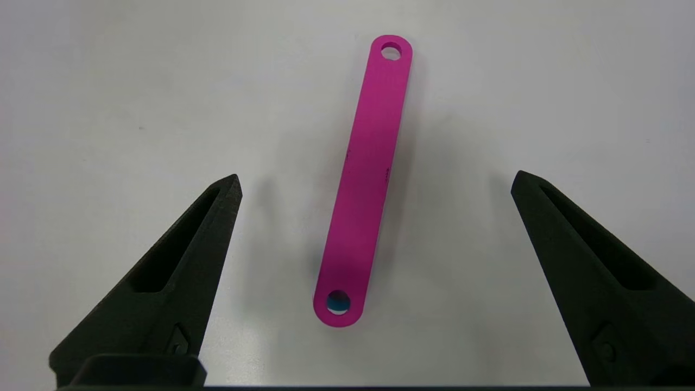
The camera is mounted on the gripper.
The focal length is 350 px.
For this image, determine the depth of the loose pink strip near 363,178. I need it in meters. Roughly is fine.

0.15

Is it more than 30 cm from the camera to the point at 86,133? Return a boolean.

false

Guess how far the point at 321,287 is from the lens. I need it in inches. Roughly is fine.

5

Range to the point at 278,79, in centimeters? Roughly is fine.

17

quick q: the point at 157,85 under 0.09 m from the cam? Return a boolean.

false

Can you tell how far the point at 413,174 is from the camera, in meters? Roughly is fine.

0.16

